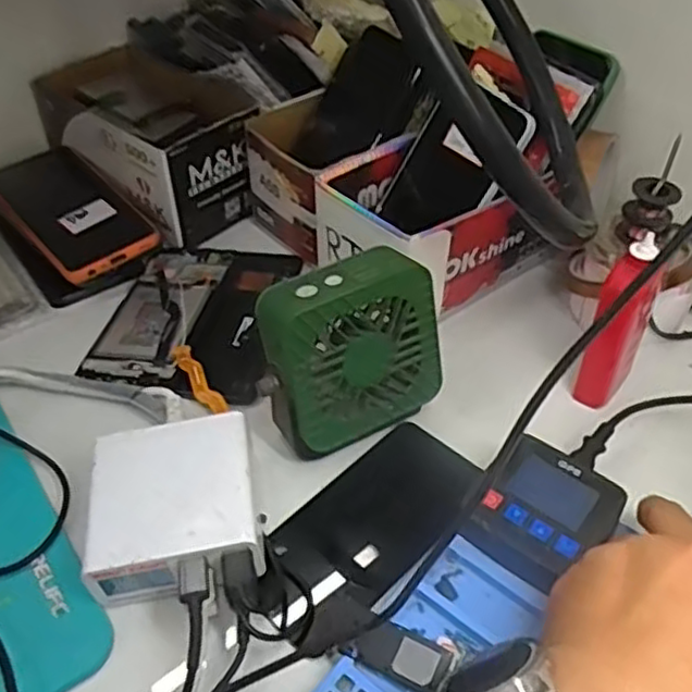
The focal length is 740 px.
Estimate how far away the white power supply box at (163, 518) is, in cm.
40.0
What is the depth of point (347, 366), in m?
0.41
